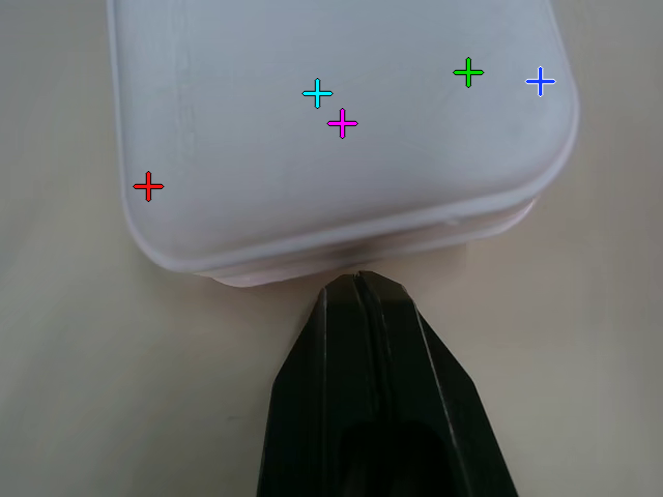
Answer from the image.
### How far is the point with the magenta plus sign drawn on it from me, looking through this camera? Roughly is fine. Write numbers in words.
Seven centimetres.

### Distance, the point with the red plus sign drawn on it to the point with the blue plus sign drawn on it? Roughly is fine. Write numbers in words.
Seven centimetres.

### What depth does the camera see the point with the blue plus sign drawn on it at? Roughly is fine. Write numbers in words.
Seven centimetres.

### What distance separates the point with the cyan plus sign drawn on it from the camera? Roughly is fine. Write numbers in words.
Seven centimetres.

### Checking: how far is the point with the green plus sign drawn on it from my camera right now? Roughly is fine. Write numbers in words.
Seven centimetres.

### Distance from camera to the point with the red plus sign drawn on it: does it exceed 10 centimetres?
No.

